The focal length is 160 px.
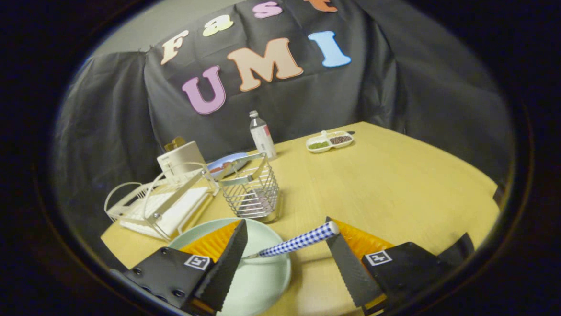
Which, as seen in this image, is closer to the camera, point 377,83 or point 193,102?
point 377,83

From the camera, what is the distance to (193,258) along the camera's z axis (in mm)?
65

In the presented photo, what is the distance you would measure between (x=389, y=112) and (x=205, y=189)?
909 mm

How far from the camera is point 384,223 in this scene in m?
0.153

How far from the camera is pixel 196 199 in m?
0.381

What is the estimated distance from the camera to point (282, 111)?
795mm

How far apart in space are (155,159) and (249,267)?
1.081 meters

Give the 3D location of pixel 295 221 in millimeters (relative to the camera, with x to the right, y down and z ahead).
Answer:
(22, 111, 219)

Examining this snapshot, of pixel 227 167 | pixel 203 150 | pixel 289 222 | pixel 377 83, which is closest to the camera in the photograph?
pixel 289 222

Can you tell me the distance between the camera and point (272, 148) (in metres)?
0.526

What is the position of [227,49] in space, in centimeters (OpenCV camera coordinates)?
(-32.0, -73.5, 66.5)

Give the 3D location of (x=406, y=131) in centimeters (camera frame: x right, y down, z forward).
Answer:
(72.7, -18.3, 68.7)

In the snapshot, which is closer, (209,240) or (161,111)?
(209,240)

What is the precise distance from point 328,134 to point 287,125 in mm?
308

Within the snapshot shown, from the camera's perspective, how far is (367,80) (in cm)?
62.1

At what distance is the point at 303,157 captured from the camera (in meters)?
0.470

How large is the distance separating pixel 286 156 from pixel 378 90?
25.19 inches

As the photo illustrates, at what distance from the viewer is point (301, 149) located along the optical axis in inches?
21.20

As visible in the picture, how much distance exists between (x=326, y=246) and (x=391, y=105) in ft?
2.724

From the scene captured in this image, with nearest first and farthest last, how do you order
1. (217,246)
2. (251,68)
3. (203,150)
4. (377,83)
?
(217,246)
(377,83)
(251,68)
(203,150)

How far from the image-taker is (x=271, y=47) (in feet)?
2.122

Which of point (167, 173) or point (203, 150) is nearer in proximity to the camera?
point (167, 173)

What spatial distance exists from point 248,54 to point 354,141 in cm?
75.6
